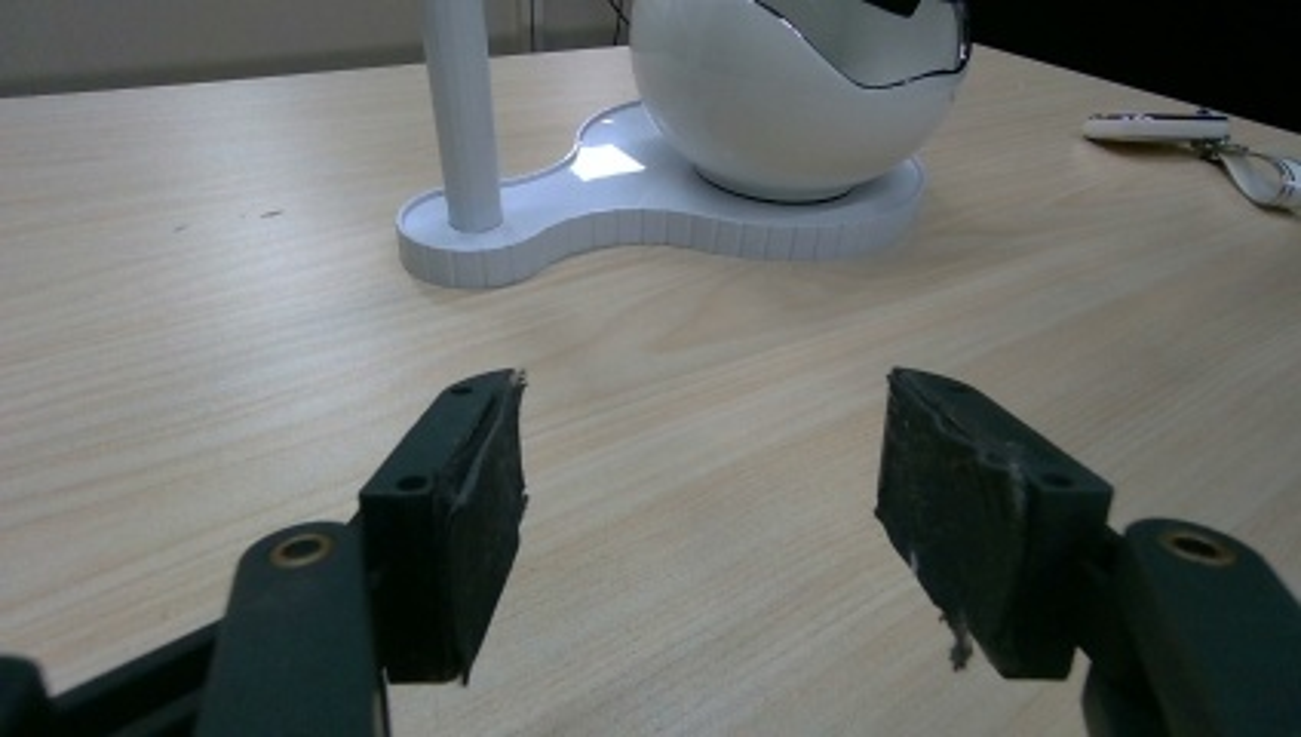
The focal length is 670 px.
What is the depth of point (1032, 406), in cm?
21.0
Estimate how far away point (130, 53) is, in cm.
126.1
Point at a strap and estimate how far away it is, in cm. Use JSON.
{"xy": [1262, 182], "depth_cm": 35.0}
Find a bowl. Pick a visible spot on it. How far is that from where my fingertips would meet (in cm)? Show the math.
Where the fingertips would meet: at (706, 413), depth ≈ 11.4 cm
Bowl: at (799, 93), depth ≈ 22.6 cm
Ahead = object depth − fingertip depth = 22.6 − 11.4 = 11.2 cm
Right of the fingertips ≈ 4.1 cm
Down from the fingertips ≈ -10.1 cm
Distance = √(ahead² + right² + down²) = √(11.2² + 4.1² + (-10.1)²) = 15.6 cm
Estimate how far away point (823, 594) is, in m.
0.152
